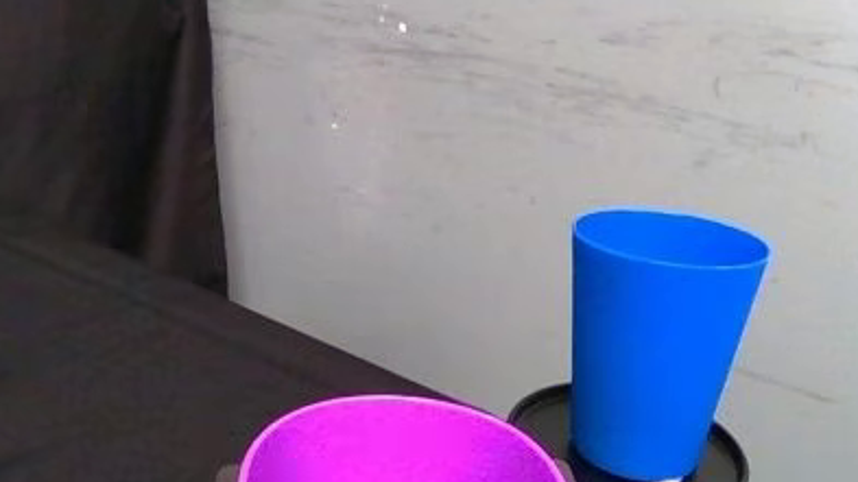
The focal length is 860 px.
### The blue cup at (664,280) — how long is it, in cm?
Maybe 9.4 cm.

